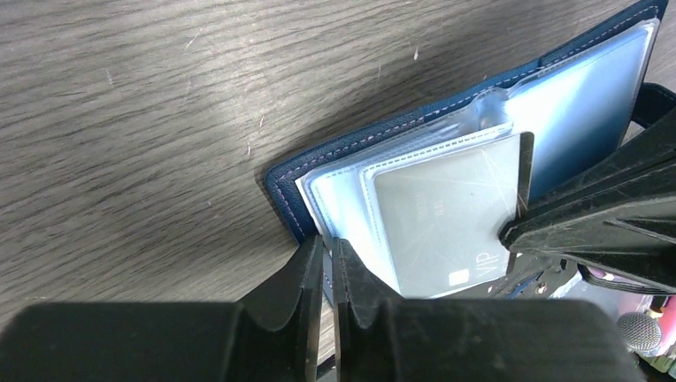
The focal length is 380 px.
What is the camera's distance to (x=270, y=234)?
13.9cm

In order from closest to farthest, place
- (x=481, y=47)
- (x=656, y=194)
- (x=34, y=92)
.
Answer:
(x=34, y=92) → (x=656, y=194) → (x=481, y=47)

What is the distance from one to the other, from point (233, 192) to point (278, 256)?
34 millimetres

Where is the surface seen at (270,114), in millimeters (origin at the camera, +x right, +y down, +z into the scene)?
(-22, -25, 123)

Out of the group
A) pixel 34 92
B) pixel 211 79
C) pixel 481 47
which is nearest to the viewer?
pixel 34 92

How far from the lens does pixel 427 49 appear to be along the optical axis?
0.509ft

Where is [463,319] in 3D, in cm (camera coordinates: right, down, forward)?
(1.1, 1.1, 3.3)

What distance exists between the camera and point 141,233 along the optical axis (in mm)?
111

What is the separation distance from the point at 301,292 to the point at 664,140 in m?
0.141

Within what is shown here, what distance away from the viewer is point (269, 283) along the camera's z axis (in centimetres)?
9.5

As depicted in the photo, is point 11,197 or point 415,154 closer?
point 11,197

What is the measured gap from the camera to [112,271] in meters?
0.110

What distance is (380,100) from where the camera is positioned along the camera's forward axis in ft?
0.489

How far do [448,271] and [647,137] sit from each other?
9.0 cm

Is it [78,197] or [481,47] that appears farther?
[481,47]

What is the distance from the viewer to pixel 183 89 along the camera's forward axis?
10.5cm

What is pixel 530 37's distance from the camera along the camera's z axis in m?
0.194

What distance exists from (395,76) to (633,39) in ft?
0.268

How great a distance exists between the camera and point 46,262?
9.9 centimetres

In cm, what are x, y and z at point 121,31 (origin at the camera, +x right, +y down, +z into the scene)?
(-5.3, -3.9, 9.2)

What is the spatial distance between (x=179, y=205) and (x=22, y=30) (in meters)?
0.056

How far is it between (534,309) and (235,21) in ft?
0.343

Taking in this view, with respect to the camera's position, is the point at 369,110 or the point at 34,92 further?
the point at 369,110
